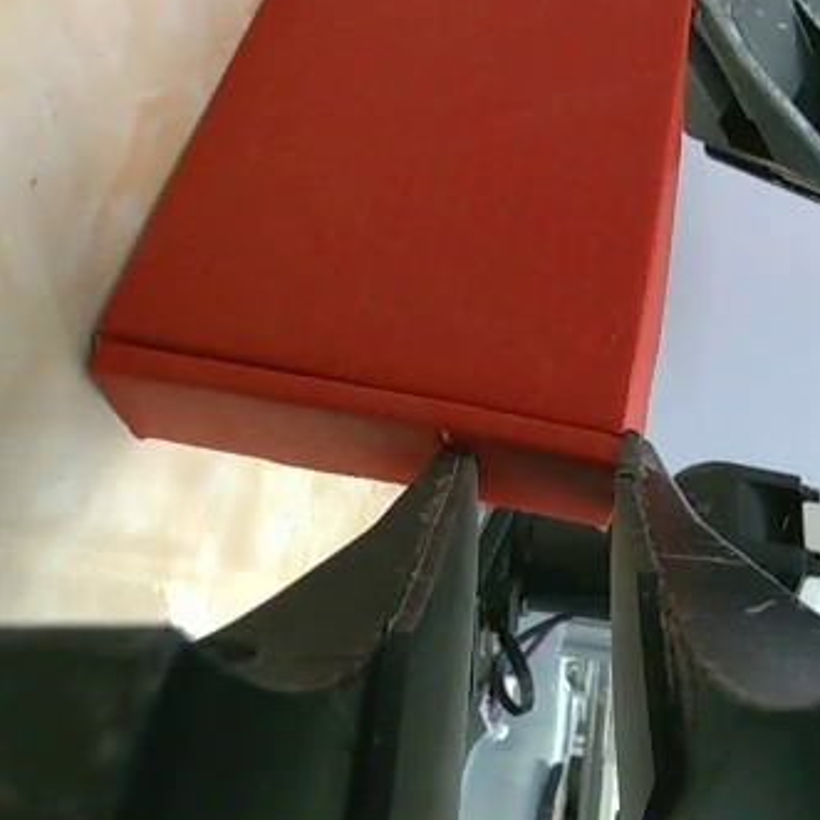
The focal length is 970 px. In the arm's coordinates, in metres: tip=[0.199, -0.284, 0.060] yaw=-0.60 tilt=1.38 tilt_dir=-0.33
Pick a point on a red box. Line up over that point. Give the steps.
Red box: at (400, 258)
Going straight down, the gripper lands at: (185, 412)
Offset right in the picture ≈ 0.010 m
Offset up in the picture ≈ 0.028 m
Picture right, in the arm's axes = (cos(yaw), sin(yaw)) = (cos(-0.60), sin(-0.60)) = (0.825, -0.565)
Picture up, in the arm's axes = (-sin(yaw), cos(yaw)) = (0.565, 0.825)
Move = offset right · picture right + offset up · picture up = 0.010 · (0.825, -0.565) + 0.028 · (0.565, 0.825) = (0.024, 0.017) m
Target = tip + move = (0.199, -0.284) + (0.024, 0.017) = (0.223, -0.267) m
Length of the move = √(0.024² + 0.017²) = 0.029 m
Lined up already (within 0.02 m)? 0.029 ≥ 0.02, so no
